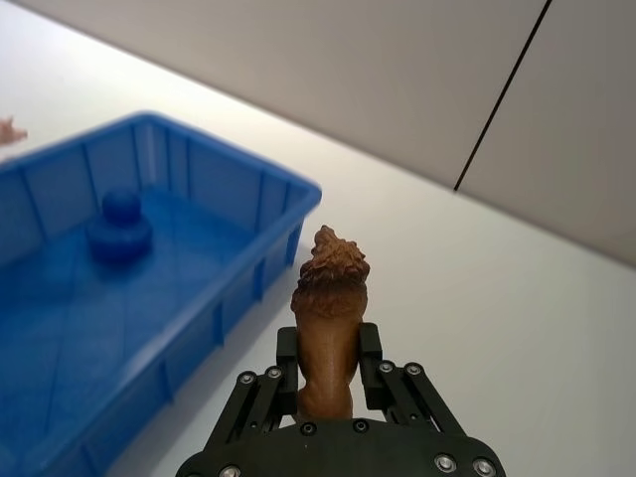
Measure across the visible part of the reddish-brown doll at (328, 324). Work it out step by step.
Actual size ≈ 2.6 cm
Edges: (295, 320), (358, 328)
Size in the image = √((358 − 295)² + (328 − 320)²) = 64 px
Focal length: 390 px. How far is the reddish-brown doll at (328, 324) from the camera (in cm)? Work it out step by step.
Distance from the camera = focal length × actual size / size in the image = 390 × 2.6 / 64 = 15.8 cm
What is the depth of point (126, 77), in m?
0.553
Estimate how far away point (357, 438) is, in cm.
10.8
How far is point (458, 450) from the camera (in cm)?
10.3
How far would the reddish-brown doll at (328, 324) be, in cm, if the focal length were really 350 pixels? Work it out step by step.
Distance from the camera = focal length × actual size / size in the image = 350 × 2.6 / 64 = 14.2 cm
